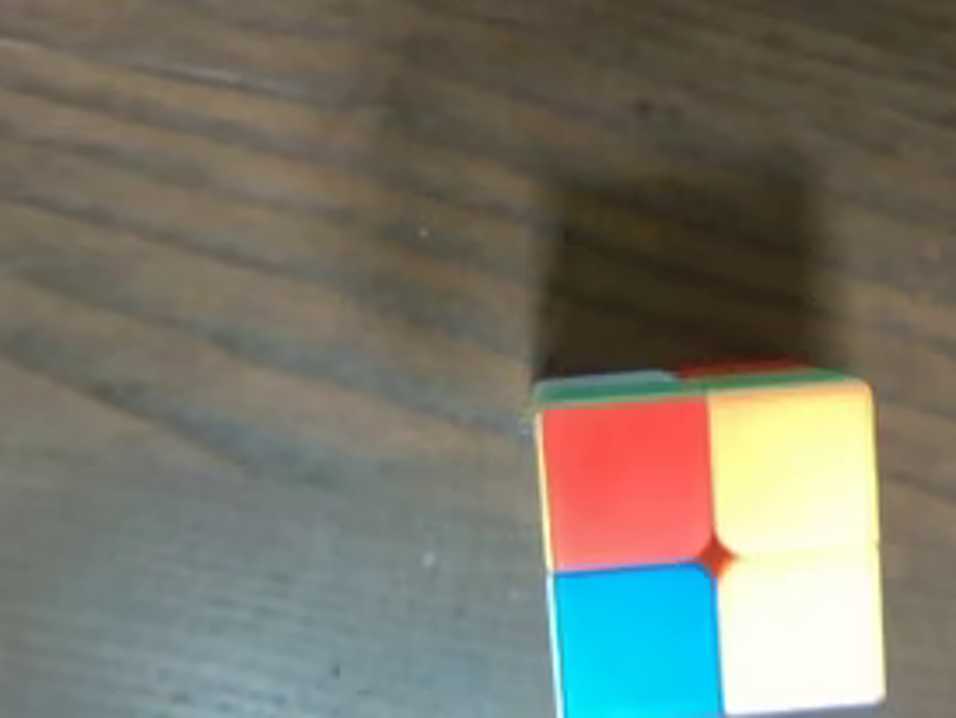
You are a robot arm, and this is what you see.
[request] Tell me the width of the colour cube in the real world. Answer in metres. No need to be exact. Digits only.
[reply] 0.05
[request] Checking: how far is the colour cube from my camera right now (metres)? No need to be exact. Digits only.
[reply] 0.17
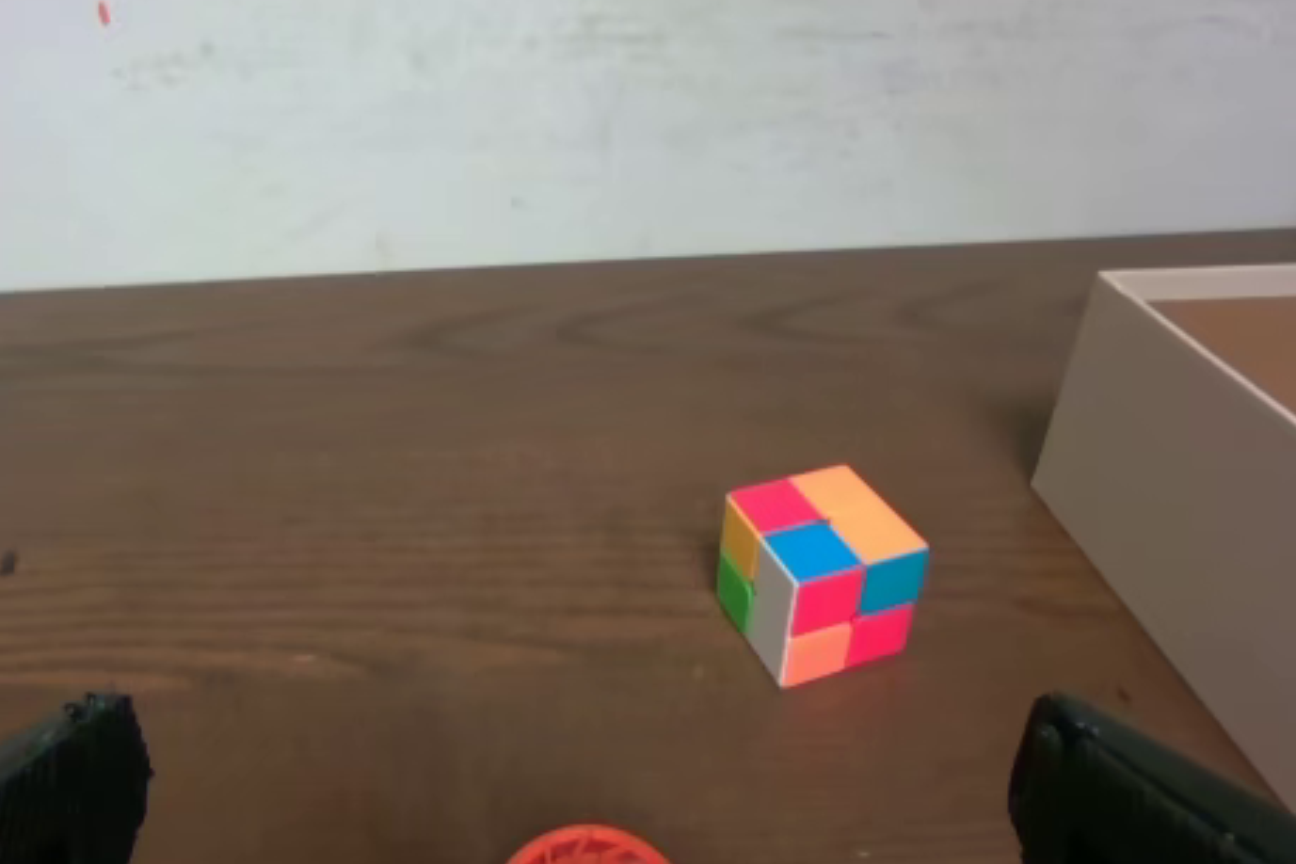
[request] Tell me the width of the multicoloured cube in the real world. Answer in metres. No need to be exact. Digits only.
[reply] 0.08
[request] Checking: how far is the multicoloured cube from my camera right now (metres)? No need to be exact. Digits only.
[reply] 0.29
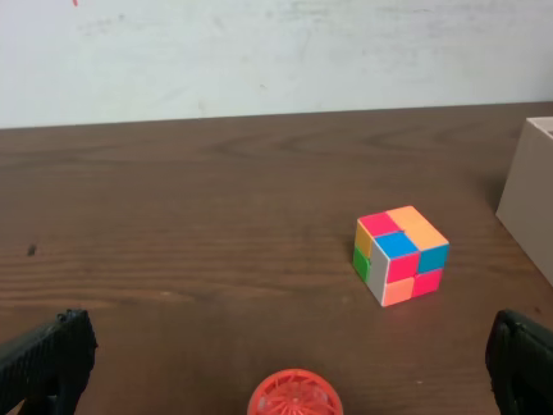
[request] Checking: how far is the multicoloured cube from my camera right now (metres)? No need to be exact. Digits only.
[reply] 0.29
